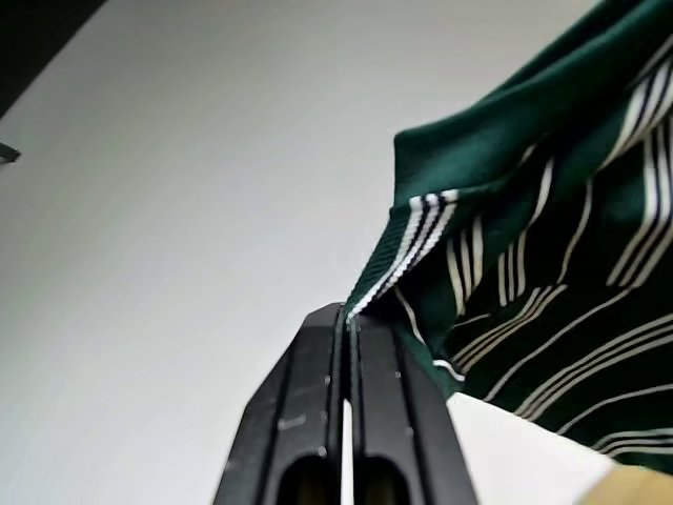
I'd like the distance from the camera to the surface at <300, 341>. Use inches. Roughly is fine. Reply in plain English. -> From the lens, the surface at <300, 341> is about 3 in away.
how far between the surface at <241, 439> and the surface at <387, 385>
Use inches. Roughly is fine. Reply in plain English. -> distance from the surface at <241, 439> to the surface at <387, 385> is roughly 1 in
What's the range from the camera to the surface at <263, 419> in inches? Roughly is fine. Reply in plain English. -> The distance between the lens and the surface at <263, 419> is 2 in.
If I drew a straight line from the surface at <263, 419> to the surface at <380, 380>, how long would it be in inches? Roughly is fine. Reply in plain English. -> Between the surface at <263, 419> and the surface at <380, 380>, the distance is 1 in.
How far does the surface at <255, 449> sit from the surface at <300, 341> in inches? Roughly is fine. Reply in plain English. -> Going straight from the surface at <300, 341> to the surface at <255, 449> covers 1 in.
